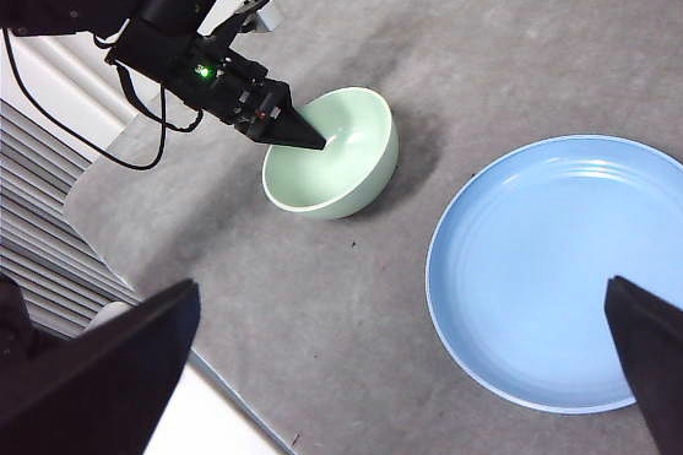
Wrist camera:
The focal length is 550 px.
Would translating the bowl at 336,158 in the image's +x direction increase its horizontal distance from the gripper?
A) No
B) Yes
A) No
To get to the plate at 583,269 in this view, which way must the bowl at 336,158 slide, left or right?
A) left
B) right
B) right
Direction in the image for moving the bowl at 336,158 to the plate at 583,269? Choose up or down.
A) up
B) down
B) down
